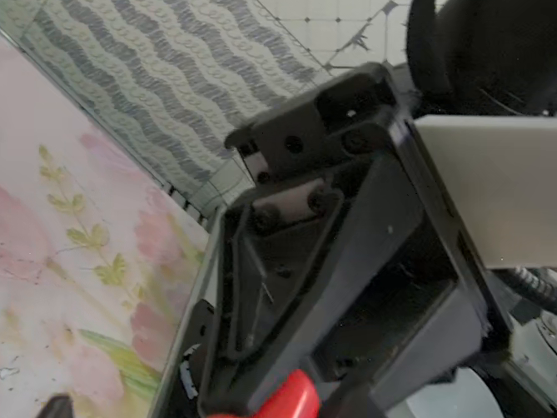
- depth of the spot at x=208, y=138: 84.6 centimeters.
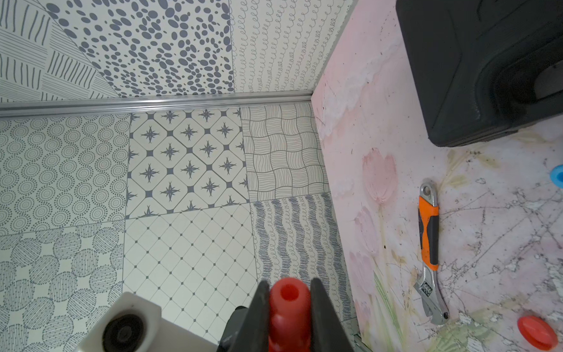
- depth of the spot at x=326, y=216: 70.5 centimeters.
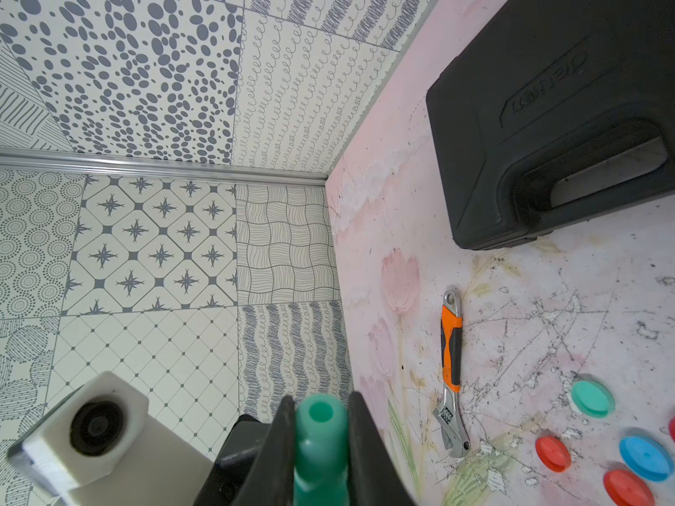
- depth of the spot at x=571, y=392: 26.7 centimeters.
